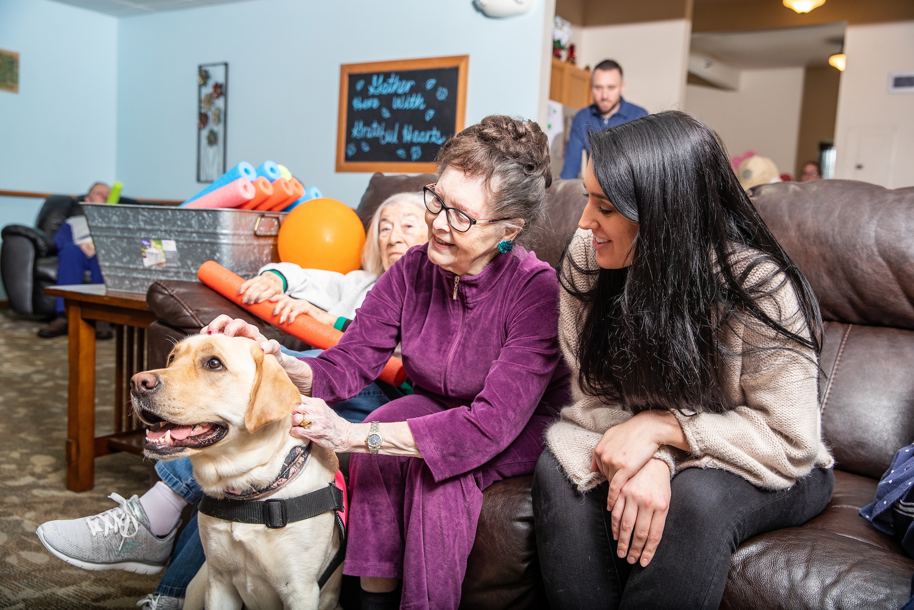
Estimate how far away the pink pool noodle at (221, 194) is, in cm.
207.6
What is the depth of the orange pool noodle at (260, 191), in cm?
213.3
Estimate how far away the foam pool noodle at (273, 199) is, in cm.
219.7
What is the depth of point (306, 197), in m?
2.451
